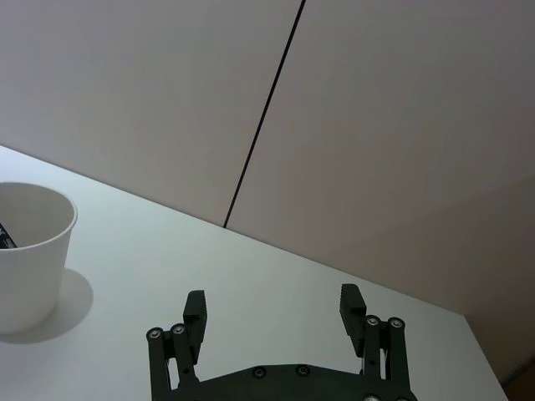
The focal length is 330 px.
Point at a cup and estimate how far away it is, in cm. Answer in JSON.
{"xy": [29, 251], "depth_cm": 23.9}
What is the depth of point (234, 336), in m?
0.376
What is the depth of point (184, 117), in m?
0.454
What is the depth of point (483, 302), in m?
0.539
